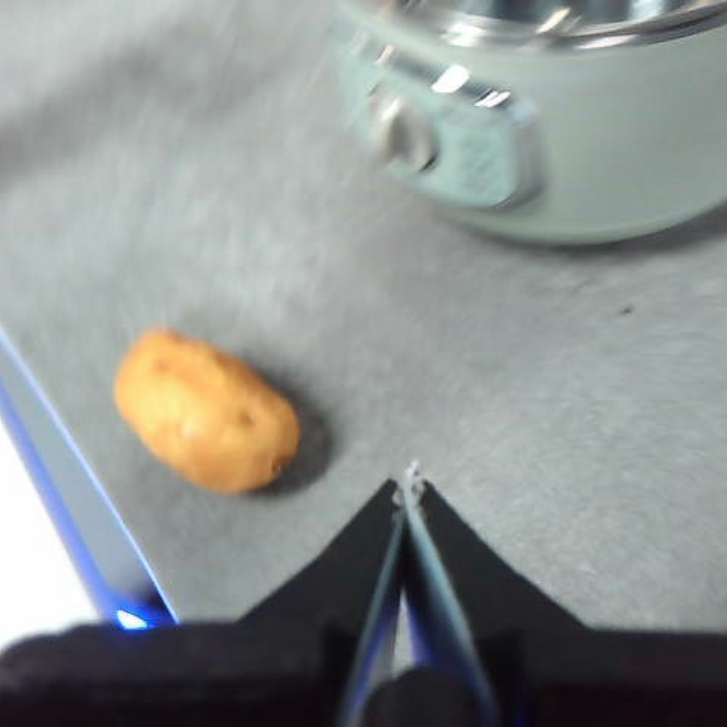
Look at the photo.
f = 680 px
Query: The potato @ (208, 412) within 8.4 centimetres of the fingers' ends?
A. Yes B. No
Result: B
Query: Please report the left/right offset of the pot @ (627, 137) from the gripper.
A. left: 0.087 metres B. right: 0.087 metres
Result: B
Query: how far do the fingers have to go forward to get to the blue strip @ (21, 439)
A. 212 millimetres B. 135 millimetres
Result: A
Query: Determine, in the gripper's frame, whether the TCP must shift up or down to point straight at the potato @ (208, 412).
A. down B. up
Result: A
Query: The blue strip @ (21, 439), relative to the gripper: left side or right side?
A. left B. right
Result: A
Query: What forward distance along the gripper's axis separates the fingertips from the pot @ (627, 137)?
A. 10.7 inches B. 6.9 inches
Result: B
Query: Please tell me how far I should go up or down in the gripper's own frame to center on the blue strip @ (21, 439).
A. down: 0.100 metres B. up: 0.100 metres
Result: A
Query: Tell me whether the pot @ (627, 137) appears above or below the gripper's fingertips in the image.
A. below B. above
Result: B
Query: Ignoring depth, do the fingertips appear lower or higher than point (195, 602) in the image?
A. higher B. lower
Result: A
